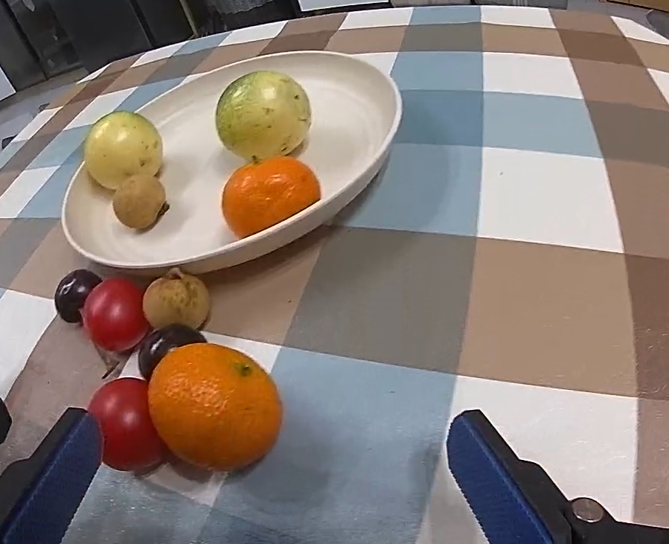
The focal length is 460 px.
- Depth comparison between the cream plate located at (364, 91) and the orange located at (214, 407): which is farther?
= cream plate
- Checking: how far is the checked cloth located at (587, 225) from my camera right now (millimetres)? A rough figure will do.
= 176
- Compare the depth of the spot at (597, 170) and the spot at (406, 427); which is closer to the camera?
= spot at (406, 427)
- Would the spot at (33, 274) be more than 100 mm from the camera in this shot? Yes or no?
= Yes.
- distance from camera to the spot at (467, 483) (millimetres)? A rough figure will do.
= 102
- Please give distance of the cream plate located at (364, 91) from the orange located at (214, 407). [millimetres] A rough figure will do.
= 205
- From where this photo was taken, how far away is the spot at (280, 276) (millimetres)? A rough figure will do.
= 191
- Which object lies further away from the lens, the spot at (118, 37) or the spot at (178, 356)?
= spot at (118, 37)
